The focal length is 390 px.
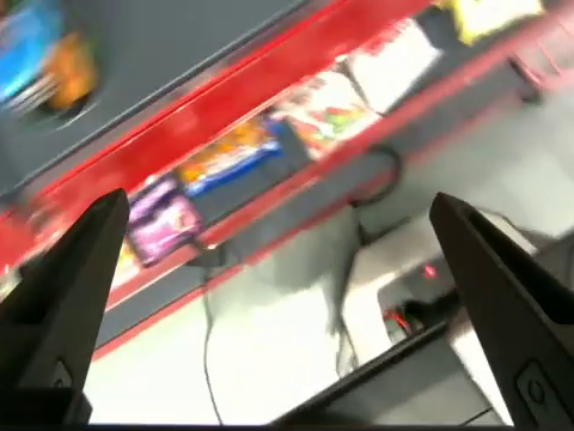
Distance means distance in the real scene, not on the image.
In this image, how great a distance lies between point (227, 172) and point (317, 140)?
6.01 inches

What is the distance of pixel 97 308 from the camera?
0.318ft

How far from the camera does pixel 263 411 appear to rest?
1106 mm

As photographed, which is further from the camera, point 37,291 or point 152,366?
point 152,366

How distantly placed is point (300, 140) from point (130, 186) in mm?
417

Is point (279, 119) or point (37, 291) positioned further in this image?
point (279, 119)

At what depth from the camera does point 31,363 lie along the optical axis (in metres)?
0.07

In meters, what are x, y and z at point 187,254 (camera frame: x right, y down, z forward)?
(-0.169, 0.066, 0.650)

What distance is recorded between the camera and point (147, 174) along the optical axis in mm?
258

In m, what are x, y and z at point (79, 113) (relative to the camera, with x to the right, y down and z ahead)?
(-0.126, -0.062, 0.229)

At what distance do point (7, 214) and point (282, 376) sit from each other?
3.309 ft

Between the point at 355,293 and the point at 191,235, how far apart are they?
0.47 meters

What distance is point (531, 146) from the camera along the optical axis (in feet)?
3.82

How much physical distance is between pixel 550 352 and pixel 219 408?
3.879 feet

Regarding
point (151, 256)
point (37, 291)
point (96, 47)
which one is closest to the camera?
point (37, 291)

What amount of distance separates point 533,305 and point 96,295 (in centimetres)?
10.0

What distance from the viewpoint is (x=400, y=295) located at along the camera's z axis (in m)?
0.95

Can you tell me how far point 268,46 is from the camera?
237mm

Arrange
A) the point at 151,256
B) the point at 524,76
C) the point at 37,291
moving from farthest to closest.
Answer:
the point at 524,76, the point at 151,256, the point at 37,291

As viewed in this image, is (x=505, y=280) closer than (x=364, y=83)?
Yes

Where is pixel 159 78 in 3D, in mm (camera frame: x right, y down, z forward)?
(-77, -82, 232)

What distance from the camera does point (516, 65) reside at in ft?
3.53

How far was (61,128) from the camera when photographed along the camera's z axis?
0.23 meters
